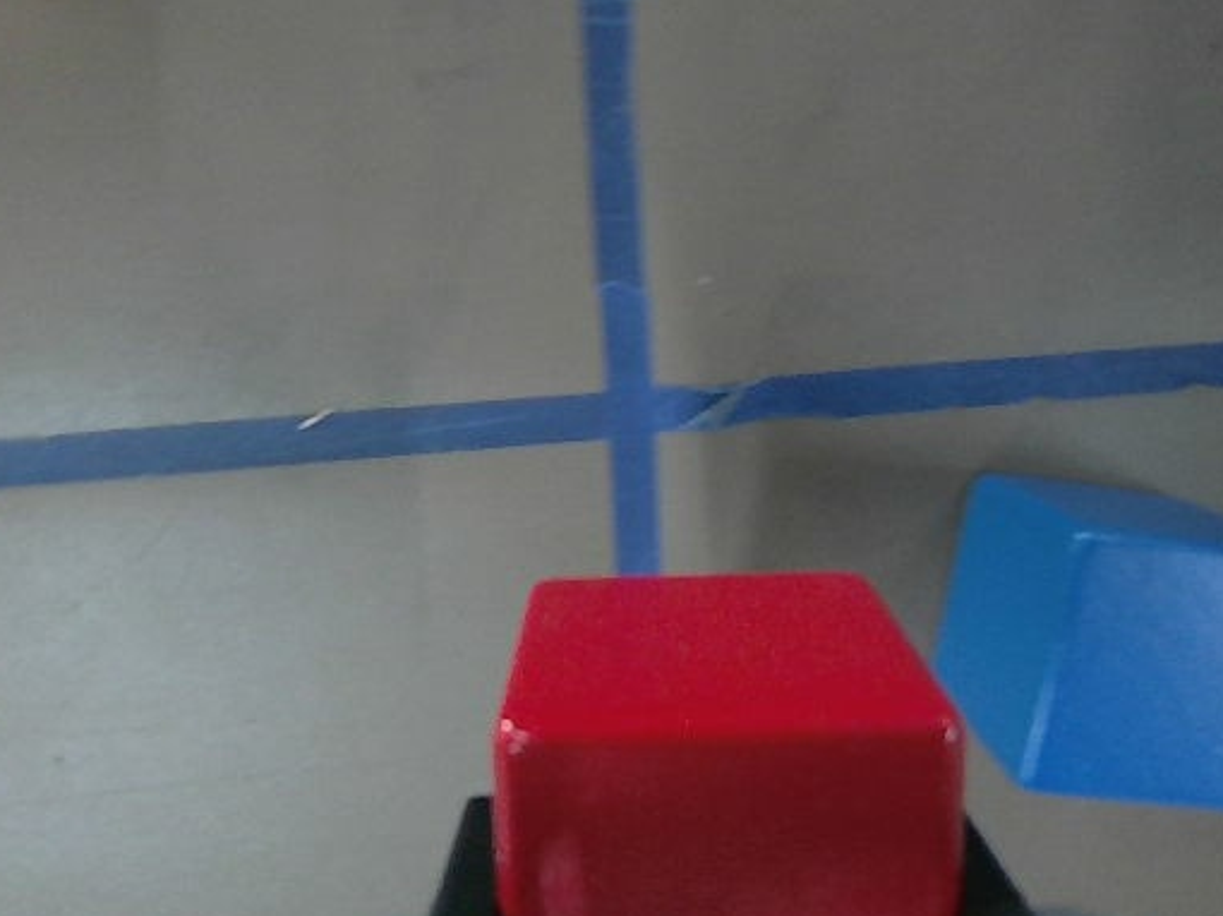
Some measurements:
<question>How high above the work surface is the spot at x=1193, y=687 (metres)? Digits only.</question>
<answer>0.052</answer>
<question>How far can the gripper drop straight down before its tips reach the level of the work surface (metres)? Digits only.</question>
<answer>0.084</answer>
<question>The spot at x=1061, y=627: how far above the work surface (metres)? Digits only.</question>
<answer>0.050</answer>
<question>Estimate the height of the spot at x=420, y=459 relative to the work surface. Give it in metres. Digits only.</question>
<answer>0.000</answer>
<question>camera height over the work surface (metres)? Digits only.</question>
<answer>0.229</answer>
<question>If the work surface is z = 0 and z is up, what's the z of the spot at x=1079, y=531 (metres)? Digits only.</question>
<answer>0.047</answer>
